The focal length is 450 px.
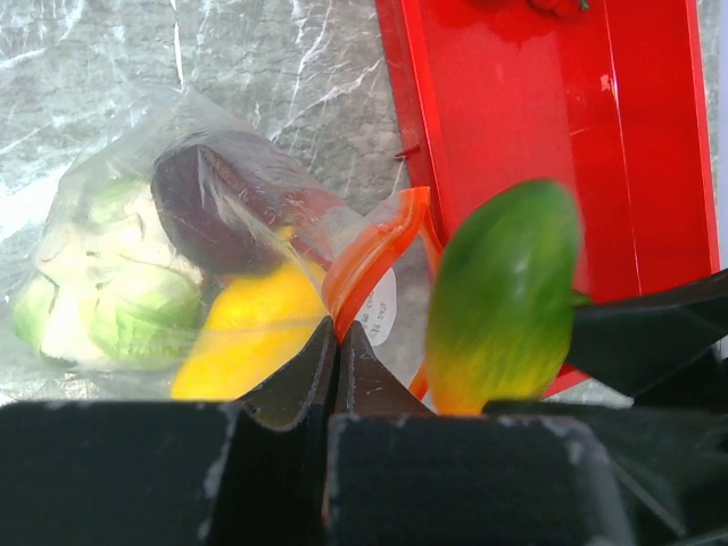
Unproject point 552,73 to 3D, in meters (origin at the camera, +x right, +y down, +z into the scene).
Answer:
(0.185, -0.197, 0.429)

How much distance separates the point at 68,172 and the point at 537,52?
41.3 centimetres

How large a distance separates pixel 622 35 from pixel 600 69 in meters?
0.033

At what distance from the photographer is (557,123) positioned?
17.13 inches

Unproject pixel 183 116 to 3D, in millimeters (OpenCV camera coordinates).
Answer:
(-130, -116, 323)

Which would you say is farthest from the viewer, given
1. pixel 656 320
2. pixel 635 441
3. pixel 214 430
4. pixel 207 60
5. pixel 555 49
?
pixel 555 49

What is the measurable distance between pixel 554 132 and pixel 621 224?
0.395ft

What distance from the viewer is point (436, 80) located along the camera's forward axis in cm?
38.9

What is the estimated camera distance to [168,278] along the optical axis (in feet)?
0.835

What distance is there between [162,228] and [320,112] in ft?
0.539

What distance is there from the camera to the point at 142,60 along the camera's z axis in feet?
1.031

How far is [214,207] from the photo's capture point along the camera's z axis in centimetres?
27.2

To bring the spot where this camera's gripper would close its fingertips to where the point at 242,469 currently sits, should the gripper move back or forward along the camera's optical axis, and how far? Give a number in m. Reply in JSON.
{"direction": "back", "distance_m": 0.109}

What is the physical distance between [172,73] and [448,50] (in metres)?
0.231

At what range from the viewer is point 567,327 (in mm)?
174

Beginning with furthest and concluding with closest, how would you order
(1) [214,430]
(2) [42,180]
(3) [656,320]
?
(2) [42,180] > (3) [656,320] > (1) [214,430]

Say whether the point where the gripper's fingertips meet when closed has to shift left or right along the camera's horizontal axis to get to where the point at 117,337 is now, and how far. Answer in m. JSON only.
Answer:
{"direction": "left", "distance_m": 0.132}

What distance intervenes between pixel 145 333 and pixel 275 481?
230mm

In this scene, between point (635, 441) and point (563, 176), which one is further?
point (563, 176)

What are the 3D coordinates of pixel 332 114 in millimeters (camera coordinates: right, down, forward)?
(-24, -133, 364)

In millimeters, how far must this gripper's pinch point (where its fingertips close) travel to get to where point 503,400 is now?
72

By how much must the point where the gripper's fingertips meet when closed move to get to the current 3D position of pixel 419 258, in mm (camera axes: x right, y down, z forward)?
(57, -33, 250)

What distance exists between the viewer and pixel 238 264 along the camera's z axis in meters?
0.262

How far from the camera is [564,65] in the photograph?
433 millimetres

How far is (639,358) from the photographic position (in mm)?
210

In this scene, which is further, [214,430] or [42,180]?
[42,180]

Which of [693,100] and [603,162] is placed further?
[603,162]
